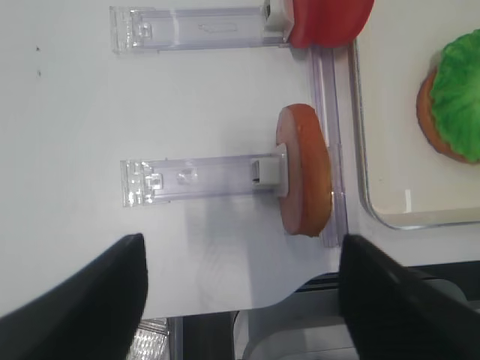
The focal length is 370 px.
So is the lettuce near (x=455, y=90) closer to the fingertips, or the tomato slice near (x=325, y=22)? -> the tomato slice
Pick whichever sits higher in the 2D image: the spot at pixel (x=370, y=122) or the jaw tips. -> the spot at pixel (x=370, y=122)
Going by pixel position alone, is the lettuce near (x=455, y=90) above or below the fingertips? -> above
